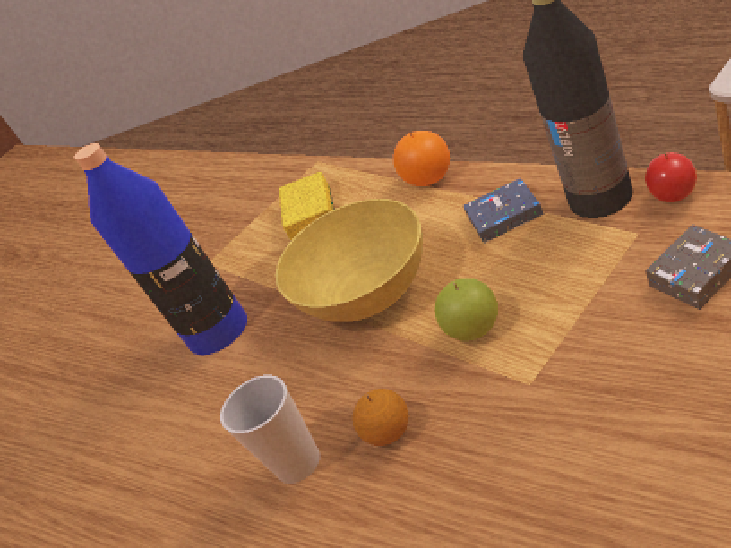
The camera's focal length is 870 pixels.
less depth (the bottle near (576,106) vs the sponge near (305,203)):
The bottle
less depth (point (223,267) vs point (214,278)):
Point (214,278)
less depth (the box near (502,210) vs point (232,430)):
Point (232,430)
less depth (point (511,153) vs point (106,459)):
Point (106,459)
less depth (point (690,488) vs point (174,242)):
Point (690,488)
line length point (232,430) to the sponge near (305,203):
48 cm
